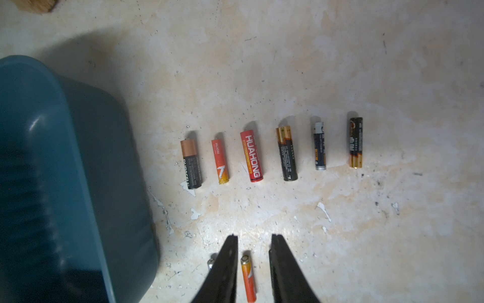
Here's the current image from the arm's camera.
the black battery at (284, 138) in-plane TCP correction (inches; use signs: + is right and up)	+1.2, +1.0
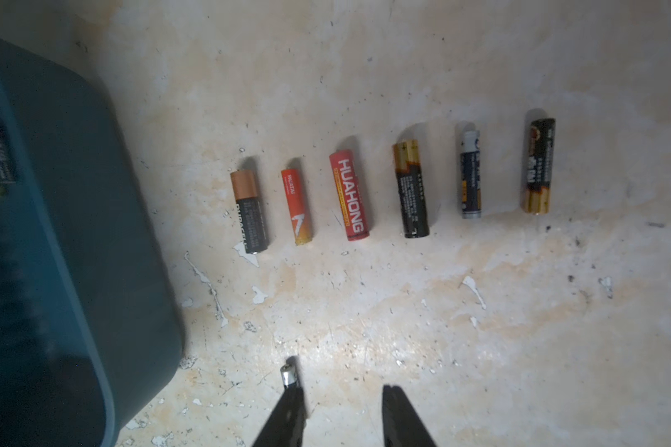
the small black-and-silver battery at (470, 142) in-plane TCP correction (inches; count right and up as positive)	+2.6, +2.7
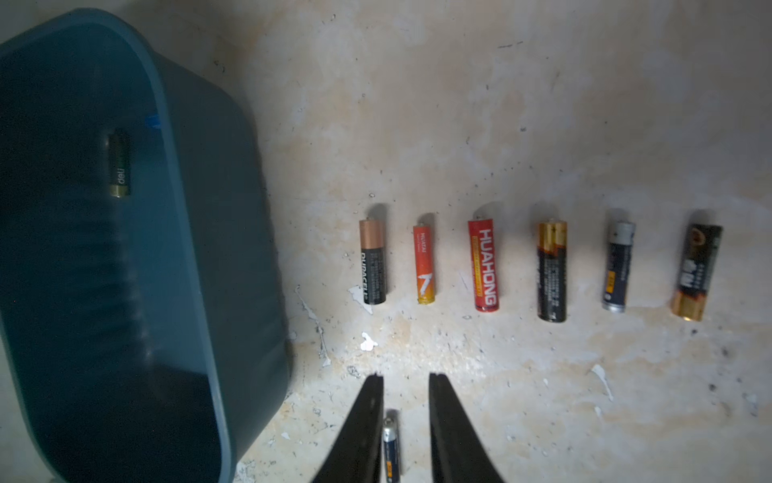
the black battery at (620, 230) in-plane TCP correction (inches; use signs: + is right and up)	+4.2, +1.2
